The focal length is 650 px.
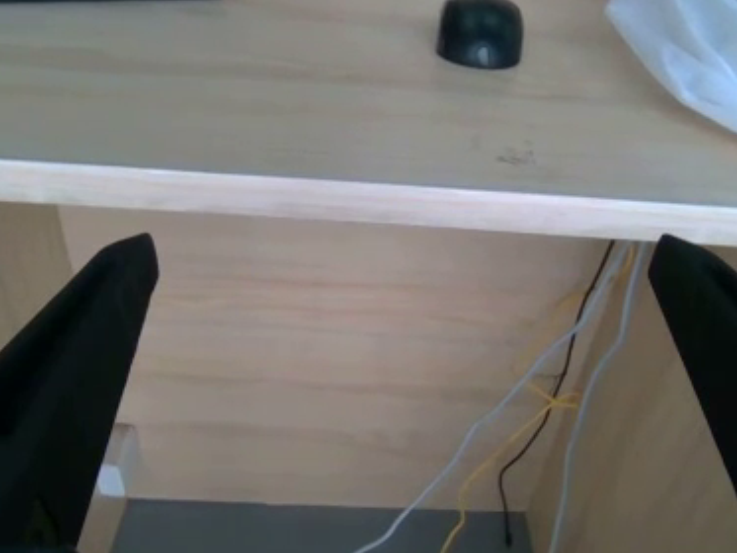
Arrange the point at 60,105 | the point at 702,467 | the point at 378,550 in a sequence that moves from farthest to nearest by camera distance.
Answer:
the point at 378,550, the point at 702,467, the point at 60,105

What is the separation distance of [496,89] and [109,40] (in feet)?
0.710

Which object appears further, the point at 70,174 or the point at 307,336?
the point at 307,336

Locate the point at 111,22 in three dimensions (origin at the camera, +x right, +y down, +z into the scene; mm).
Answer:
(-156, -153, 382)

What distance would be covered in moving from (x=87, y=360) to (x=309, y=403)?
3.145ft

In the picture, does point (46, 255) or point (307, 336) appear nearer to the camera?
point (46, 255)

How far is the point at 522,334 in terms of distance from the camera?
944 millimetres

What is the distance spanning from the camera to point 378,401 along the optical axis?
1.028 m

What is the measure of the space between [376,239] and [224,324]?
26.4cm

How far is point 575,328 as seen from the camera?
0.908 meters

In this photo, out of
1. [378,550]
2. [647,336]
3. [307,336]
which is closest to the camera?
[647,336]

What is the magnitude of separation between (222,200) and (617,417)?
76.7 cm

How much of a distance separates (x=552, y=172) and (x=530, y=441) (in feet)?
2.887

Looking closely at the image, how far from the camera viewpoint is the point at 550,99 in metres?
0.337

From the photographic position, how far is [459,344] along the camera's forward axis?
0.956 meters

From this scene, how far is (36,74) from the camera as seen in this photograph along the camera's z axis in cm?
30.2

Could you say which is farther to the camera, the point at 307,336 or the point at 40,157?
the point at 307,336

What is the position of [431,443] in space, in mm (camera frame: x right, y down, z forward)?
(104, 285, 1080)

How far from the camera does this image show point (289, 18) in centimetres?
41.6

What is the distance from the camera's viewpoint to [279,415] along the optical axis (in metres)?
1.048

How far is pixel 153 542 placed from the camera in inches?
44.17

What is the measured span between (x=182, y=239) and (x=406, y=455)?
0.539m

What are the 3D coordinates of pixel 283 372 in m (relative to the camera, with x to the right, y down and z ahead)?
(-0.135, 0.151, 0.991)
